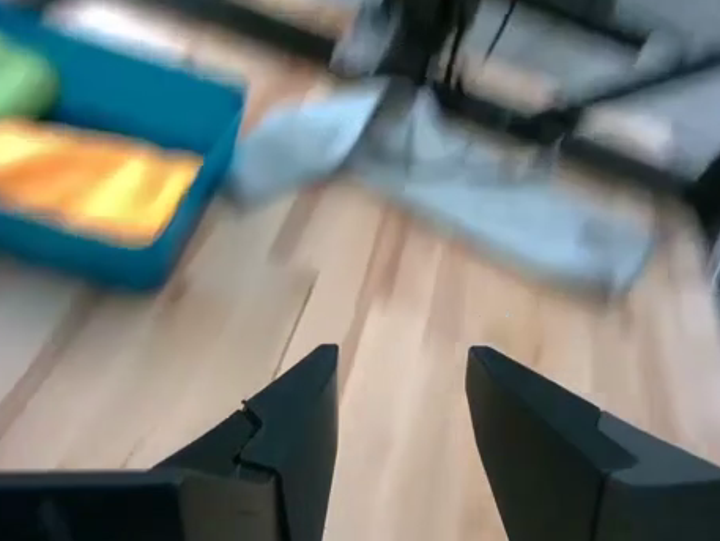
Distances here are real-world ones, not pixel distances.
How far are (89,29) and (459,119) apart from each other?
39.6 cm

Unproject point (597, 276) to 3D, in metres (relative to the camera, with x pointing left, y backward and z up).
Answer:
(-0.212, -0.453, -0.006)

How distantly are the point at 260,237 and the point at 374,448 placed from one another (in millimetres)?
181

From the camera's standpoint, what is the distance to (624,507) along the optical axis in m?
0.054

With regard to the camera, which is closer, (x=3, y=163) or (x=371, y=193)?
(x=3, y=163)

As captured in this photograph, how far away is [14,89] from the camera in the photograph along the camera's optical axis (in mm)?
371

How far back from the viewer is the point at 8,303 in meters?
0.308

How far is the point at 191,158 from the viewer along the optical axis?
1.395ft

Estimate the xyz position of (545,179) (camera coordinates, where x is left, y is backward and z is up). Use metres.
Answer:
(-0.193, -0.530, 0.095)

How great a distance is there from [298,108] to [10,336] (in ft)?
0.955

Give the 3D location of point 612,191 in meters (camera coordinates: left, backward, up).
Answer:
(-0.282, -0.571, 0.088)

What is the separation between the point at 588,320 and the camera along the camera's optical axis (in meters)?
0.429

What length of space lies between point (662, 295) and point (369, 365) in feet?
1.014

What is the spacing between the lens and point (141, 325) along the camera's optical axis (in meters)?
0.321

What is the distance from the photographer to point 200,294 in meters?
0.348

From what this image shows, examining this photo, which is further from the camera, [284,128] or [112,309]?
[284,128]

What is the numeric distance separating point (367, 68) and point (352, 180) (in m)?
0.174

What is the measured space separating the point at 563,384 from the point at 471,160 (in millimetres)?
238

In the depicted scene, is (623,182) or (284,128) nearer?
(284,128)

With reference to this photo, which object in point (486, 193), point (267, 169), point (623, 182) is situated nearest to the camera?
point (267, 169)

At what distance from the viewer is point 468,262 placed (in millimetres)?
437

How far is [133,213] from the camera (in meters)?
0.329

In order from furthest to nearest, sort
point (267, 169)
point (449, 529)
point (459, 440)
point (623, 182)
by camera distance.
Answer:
point (623, 182), point (267, 169), point (459, 440), point (449, 529)
